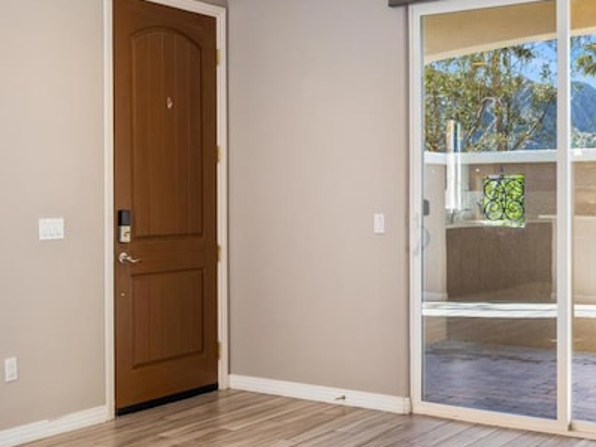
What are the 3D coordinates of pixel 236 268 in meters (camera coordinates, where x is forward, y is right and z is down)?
(5.94, -0.40, 0.29)

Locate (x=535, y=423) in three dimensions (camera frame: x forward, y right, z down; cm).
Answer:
(484, 128, 108)

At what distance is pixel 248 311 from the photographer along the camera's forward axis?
19.4 feet

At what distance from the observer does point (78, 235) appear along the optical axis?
499cm

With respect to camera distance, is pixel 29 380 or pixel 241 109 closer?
pixel 29 380

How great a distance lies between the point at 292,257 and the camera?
570 centimetres

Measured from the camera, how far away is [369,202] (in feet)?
17.6

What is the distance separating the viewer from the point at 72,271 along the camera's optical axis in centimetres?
496

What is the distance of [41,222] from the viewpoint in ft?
15.7

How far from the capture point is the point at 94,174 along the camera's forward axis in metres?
5.06

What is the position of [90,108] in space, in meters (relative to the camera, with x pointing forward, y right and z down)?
(5.03, -1.16, -0.64)

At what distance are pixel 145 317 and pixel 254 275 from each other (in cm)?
80

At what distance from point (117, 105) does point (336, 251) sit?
1.57 meters

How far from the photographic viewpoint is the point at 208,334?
231 inches

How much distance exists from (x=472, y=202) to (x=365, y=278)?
2.70 ft

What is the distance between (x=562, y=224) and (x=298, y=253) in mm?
1693

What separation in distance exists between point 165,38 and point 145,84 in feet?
1.12

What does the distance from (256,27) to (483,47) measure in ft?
5.16

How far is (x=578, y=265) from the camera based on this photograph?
15.5 feet
